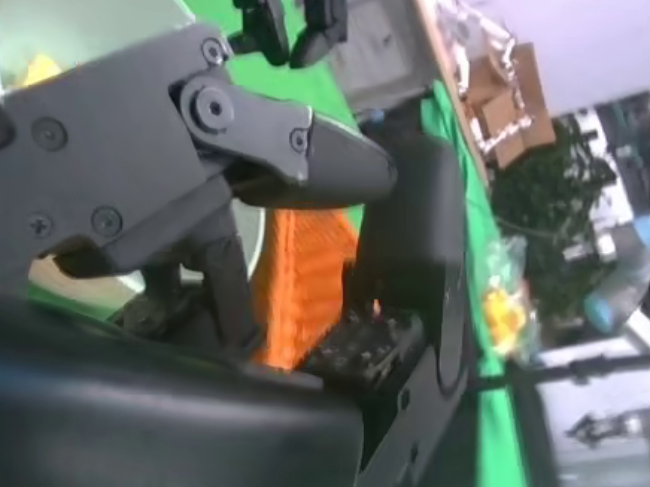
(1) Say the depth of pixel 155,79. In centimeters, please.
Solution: 9.8 cm.
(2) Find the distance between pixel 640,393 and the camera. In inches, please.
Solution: 56.8 in.
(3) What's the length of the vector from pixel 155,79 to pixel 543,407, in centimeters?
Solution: 148.4 cm.
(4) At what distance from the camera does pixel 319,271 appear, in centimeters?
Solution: 58.6 cm.
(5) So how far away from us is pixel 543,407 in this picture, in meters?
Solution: 1.394 m.
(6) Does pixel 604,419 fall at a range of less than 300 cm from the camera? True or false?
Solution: True.
